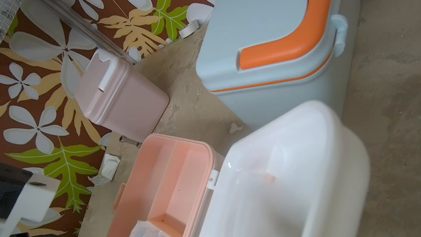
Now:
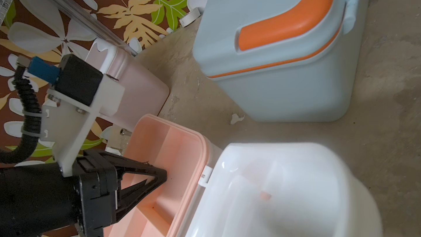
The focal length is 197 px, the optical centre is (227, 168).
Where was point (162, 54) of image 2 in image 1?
[161, 63]
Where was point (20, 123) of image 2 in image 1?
[20, 130]
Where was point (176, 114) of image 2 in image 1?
[176, 122]
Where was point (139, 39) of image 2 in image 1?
[139, 48]
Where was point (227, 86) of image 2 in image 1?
[228, 99]
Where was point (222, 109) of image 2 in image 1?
[221, 118]
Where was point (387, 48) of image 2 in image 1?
[375, 65]
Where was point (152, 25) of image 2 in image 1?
[151, 35]
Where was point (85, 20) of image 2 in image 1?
[85, 30]
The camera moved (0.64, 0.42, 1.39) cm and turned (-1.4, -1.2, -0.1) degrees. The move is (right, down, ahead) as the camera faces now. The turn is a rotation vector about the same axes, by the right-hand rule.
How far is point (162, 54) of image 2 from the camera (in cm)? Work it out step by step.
In image 1: (161, 63)
Lens distortion: small, but non-square pixels can throw off triangulation
Depth ≈ 64.0 cm
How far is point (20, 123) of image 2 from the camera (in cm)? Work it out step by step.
In image 1: (20, 130)
Lens distortion: small
Corrected for the turn = (20, 130) rotated by (1.4, 1.2, 0.1) degrees = (28, 125)
Parallax in x = 28 - 20 = 8 px, too small to triangulate
Depth ≈ 57.8 cm
